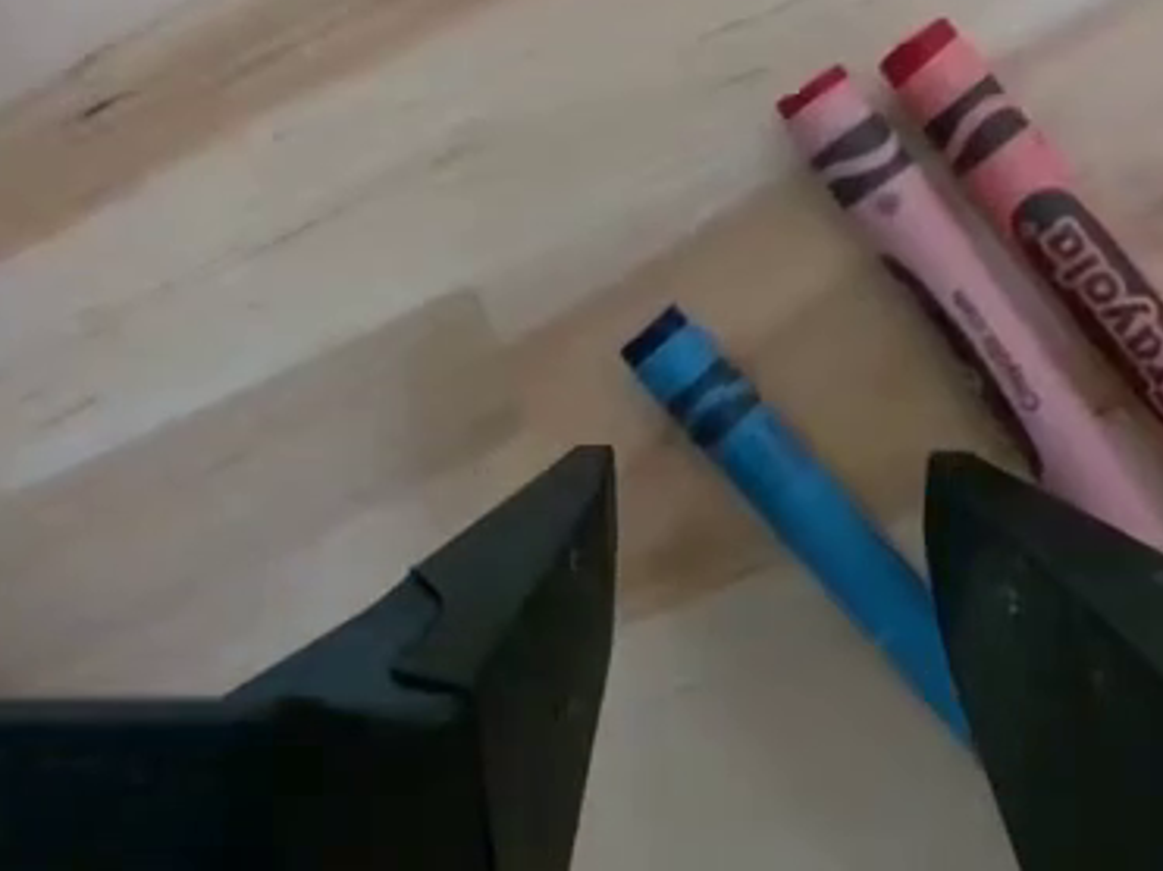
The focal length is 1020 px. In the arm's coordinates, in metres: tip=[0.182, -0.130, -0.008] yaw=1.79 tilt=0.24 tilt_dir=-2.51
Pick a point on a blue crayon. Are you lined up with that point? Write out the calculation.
Blue crayon: pixel (691, 380)
Spot straight below the gripper: (777, 493)
Offset right in the image: about -0.010 m
Offset up in the image: about 0.012 m
Image right, in the arm's axes = (cos(yaw), sin(yaw)) = (cos(1.79), sin(1.79)) = (-0.217, 0.976)
Image up, in the arm's axes = (-sin(yaw), cos(yaw)) = (-0.976, -0.217)
Move = offset right * image right + offset up * image up = -0.010 * (-0.217, 0.976) + 0.012 * (-0.976, -0.217) = (-0.010, -0.012) m
Goal = tip + move = (0.182, -0.130) + (-0.010, -0.012) = (0.172, -0.142) m
Distance to move = sqrt((-0.010)^2 + (-0.012)^2) = 0.016 m
Lined up (within 0.02 m)? 0.016 < 0.02, so yes
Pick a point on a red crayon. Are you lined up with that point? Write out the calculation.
Red crayon: pixel (1010, 170)
Spot straight below the gripper: (777, 493)
Offset right in the image: about 0.023 m
Offset up in the image: about 0.035 m
Image right, in the arm's axes = (cos(yaw), sin(yaw)) = (cos(1.79), sin(1.79)) = (-0.217, 0.976)
Image up, in the arm's axes = (-sin(yaw), cos(yaw)) = (-0.976, -0.217)
Move = offset right * image right + offset up * image up = 0.023 * (-0.217, 0.976) + 0.035 * (-0.976, -0.217) = (-0.039, 0.015) m
Goal = tip + move = (0.182, -0.130) + (-0.039, 0.015) = (0.143, -0.115) m
Distance to move = sqrt((-0.039)^2 + 0.015^2) = 0.042 m
Lined up (within 0.02 m)? 0.042 >= 0.02, so no
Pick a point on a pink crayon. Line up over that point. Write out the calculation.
Pink crayon: pixel (851, 145)
Spot straight below the gripper: (777, 493)
Offset right in the image: about 0.007 m
Offset up in the image: about 0.037 m
Image right, in the arm's axes = (cos(yaw), sin(yaw)) = (cos(1.79), sin(1.79)) = (-0.217, 0.976)
Image up, in the arm's axes = (-sin(yaw), cos(yaw)) = (-0.976, -0.217)
Move = offset right * image right + offset up * image up = 0.007 * (-0.217, 0.976) + 0.037 * (-0.976, -0.217) = (-0.038, -0.001) m
Goal = tip + move = (0.182, -0.130) + (-0.038, -0.001) = (0.144, -0.131) m
Distance to move = sqrt((-0.038)^2 + (-0.001)^2) = 0.038 m
Lined up already (within 0.02 m)? 0.038 >= 0.02, so no
